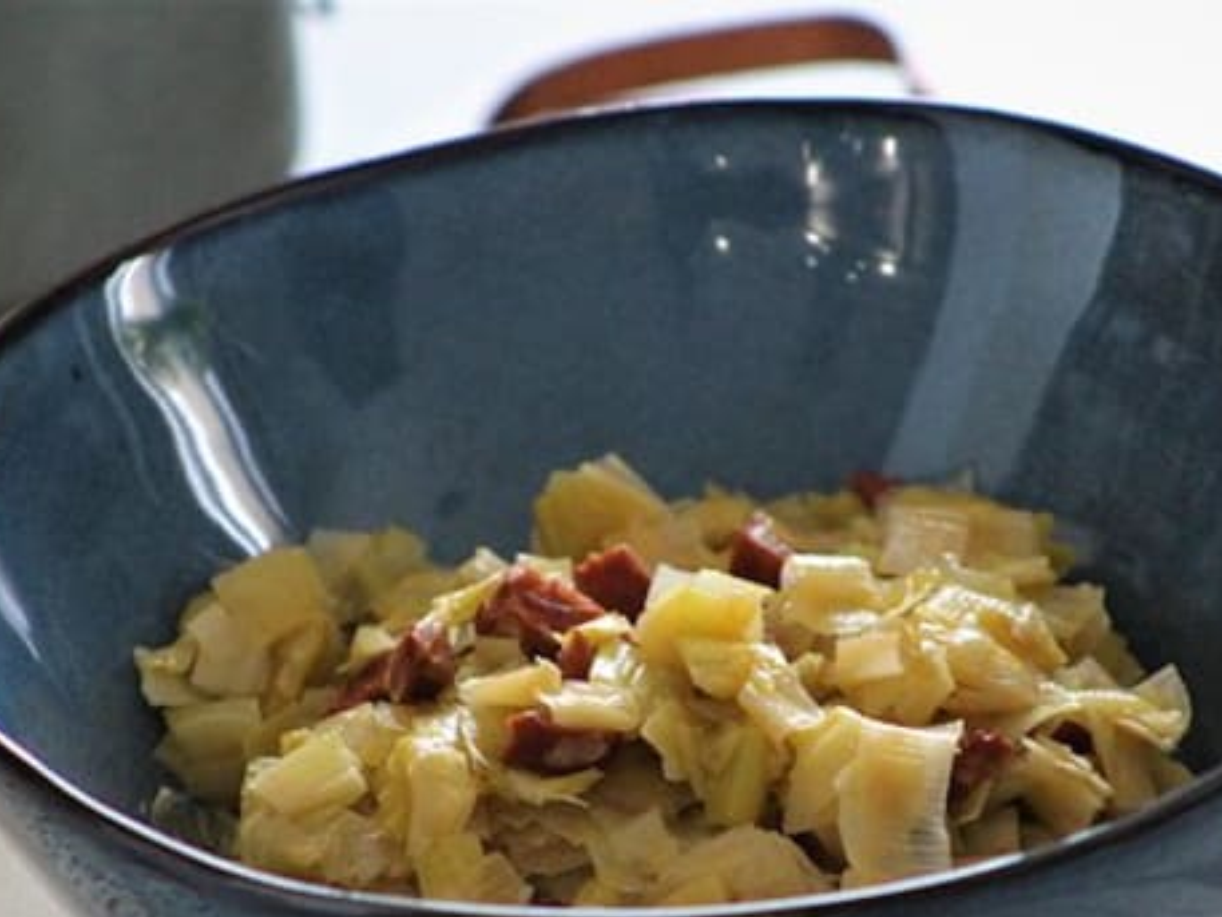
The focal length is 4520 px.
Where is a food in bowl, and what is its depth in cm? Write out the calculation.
Position in the image: (664, 696)
Edge pixels: (167, 720), (1177, 680)
Apparent size = sqrt((1177 - 167)^2 + (720 - 680)^2) = 1011 px
Real size: about 12.1 cm
Depth = focal length * real size / apparent size = 4520 * 12.1 / 1011 = 54.1 cm
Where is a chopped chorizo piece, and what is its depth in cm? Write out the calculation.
Position in the image: (533, 610)
Edge pixels: (474, 616), (602, 608)
Apparent size = sqrt((602 - 474)^2 + (616 - 608)^2) = 128 px
Real size: about 1.6 cm
Depth = focal length * real size / apparent size = 4520 * 1.6 / 128 = 56.5 cm
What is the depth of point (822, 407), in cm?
62.2
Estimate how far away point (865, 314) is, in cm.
62.1
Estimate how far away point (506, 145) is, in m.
0.619
